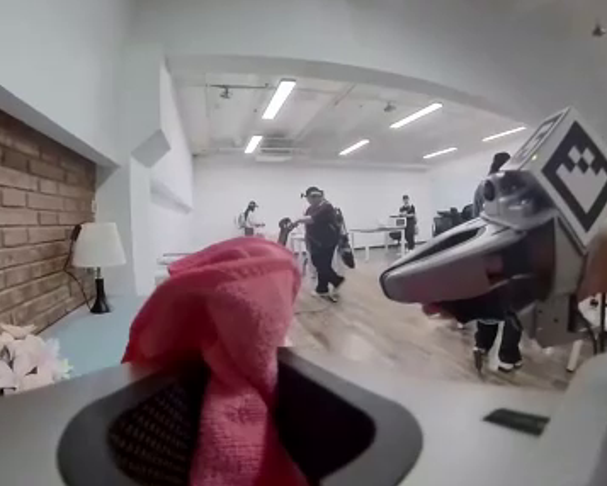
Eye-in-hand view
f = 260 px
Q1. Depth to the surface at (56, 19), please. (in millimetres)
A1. Approximately 338 mm.

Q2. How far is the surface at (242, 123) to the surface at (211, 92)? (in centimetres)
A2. Approximately 114 cm.

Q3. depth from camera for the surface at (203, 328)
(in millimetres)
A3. Approximately 93 mm.

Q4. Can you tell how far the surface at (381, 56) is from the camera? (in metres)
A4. Approximately 1.60 m.

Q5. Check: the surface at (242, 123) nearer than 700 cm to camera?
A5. Yep.

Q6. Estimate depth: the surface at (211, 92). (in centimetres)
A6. Approximately 291 cm.

